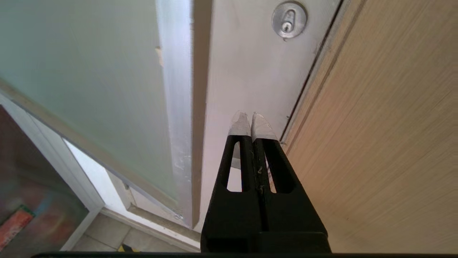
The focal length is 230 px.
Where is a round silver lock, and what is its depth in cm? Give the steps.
Position in the image: (290, 14)
Edges: (272, 19), (306, 19)
Size in pixels = 306 − 272 = 34 px
Physical size ≈ 4.9 cm
Depth = focal length × physical size / size in pixels = 230 × 4.9 / 34 = 33.1 cm
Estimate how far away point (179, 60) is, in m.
0.145
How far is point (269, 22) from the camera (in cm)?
35.0
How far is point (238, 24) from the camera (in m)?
0.370
